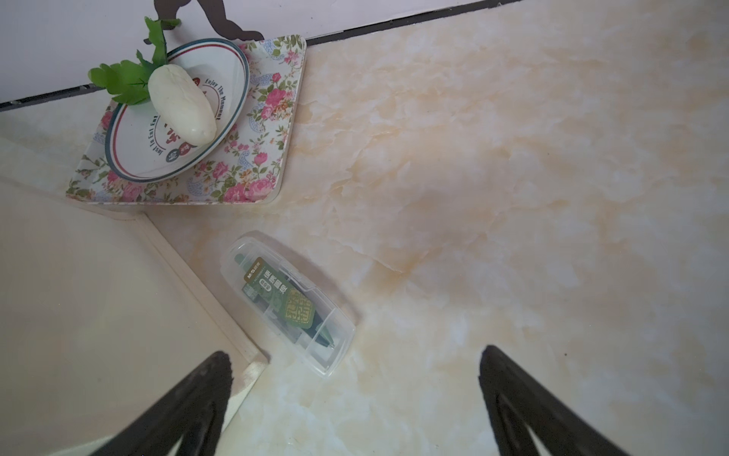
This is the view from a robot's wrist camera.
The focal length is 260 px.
(1) Suppose a camera move to centre the white radish is too large. Which side of centre will the white radish end up on, left or right? Format: JSON
Solution: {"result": "right"}
(2) Should a hand pushing the white radish toward the gripper rest on its left side, camera's view? Format: JSON
Solution: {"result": "yes"}
(3) If the rimmed plate located at [148, 154] gets towed away from the middle of the image, which side goes last, right or left? Format: JSON
Solution: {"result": "right"}
(4) Rotating the image by a half turn, which half holds the floral tray located at [239, 174], right or left? Format: JSON
Solution: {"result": "right"}
